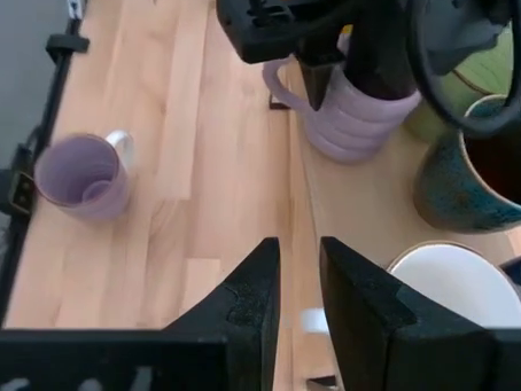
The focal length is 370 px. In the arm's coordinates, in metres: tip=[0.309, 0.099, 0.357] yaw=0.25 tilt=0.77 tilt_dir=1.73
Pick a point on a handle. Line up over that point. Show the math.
Handle: pixel (118, 138)
Going straight down, the gripper lands at: (246, 325)
Offset right in the image: about -0.159 m
Offset up in the image: about 0.197 m
Image right, in the arm's axes = (cos(yaw), sin(yaw)) = (cos(0.25), sin(0.25)) = (0.969, 0.247)
Image up, in the arm's axes = (-sin(yaw), cos(yaw)) = (-0.247, 0.969)
Move = offset right * image right + offset up * image up = -0.159 * (0.969, 0.247) + 0.197 * (-0.247, 0.969) = (-0.203, 0.152) m
Target = tip + move = (0.309, 0.099) + (-0.203, 0.152) = (0.106, 0.251) m
Length of the move = sqrt((-0.203)^2 + 0.152^2) = 0.254 m
Lined up before moving (within 0.02 m)? 0.254 >= 0.02, so no
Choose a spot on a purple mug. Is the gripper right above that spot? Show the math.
Purple mug: pixel (83, 165)
Going straight down, the gripper lands at: (246, 325)
Offset right in the image: about -0.207 m
Offset up in the image: about 0.176 m
Image right, in the arm's axes = (cos(yaw), sin(yaw)) = (cos(0.25), sin(0.25)) = (0.969, 0.247)
Image up, in the arm's axes = (-sin(yaw), cos(yaw)) = (-0.247, 0.969)
Move = offset right * image right + offset up * image up = -0.207 * (0.969, 0.247) + 0.176 * (-0.247, 0.969) = (-0.244, 0.119) m
Target = tip + move = (0.309, 0.099) + (-0.244, 0.119) = (0.065, 0.218) m
Length of the move = sqrt((-0.244)^2 + 0.119^2) = 0.271 m
Lined up (within 0.02 m)? 0.271 >= 0.02, so no
